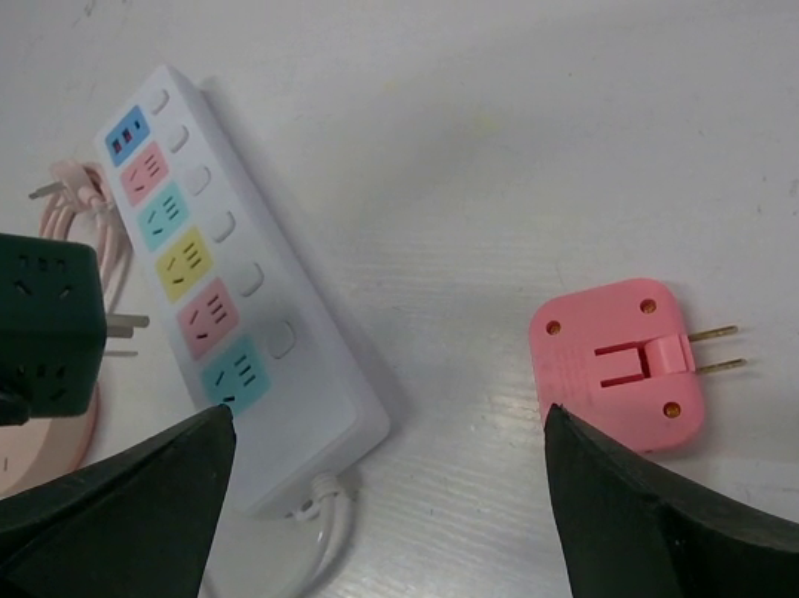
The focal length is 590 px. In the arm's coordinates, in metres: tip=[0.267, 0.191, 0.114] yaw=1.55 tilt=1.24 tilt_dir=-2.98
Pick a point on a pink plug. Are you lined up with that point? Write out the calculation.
Pink plug: at (611, 346)
Where the gripper would land if lowered vertically: (517, 467)
Error right in the image ≈ 0.043 m
Error up in the image ≈ 0.041 m
Image right, in the arm's axes = (cos(yaw), sin(yaw)) = (cos(1.55), sin(1.55)) = (0.021, 1.000)
Image up, in the arm's axes = (-sin(yaw), cos(yaw)) = (-1.000, 0.021)
Move = error right × image right + error up × image up = 0.043 × (0.021, 1.000) + 0.041 × (-1.000, 0.021) = (-0.040, 0.044) m
Goal = tip + move = (0.267, 0.191) + (-0.040, 0.044) = (0.227, 0.235) m
Distance to move = √((-0.040)² + 0.044²) = 0.059 m
Lined up (within 0.02 m)? 0.059 ≥ 0.02, so no
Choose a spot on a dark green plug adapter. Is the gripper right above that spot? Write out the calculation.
Dark green plug adapter: at (14, 303)
Where the gripper would land if lowered vertically: (517, 467)
Error right in the image ≈ -0.138 m
Error up in the image ≈ 0.050 m
Image right, in the arm's axes = (cos(yaw), sin(yaw)) = (cos(1.55), sin(1.55)) = (0.021, 1.000)
Image up, in the arm's axes = (-sin(yaw), cos(yaw)) = (-1.000, 0.021)
Move = error right × image right + error up × image up = -0.138 × (0.021, 1.000) + 0.050 × (-1.000, 0.021) = (-0.053, -0.137) m
Goal = tip + move = (0.267, 0.191) + (-0.053, -0.137) = (0.214, 0.054) m
Distance to move = √((-0.053)² + (-0.137)²) = 0.147 m
Lined up (within 0.02 m)? 0.147 ≥ 0.02, so no
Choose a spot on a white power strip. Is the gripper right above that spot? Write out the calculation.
White power strip: at (262, 350)
Where the gripper would land if lowered vertically: (517, 467)
Error right in the image ≈ -0.112 m
Error up in the image ≈ 0.057 m
Image right, in the arm's axes = (cos(yaw), sin(yaw)) = (cos(1.55), sin(1.55)) = (0.021, 1.000)
Image up, in the arm's axes = (-sin(yaw), cos(yaw)) = (-1.000, 0.021)
Move = error right × image right + error up × image up = -0.112 × (0.021, 1.000) + 0.057 × (-1.000, 0.021) = (-0.059, -0.111) m
Goal = tip + move = (0.267, 0.191) + (-0.059, -0.111) = (0.208, 0.080) m
Distance to move = √((-0.059)² + (-0.111)²) = 0.126 m
Lined up (within 0.02 m)? 0.126 ≥ 0.02, so no
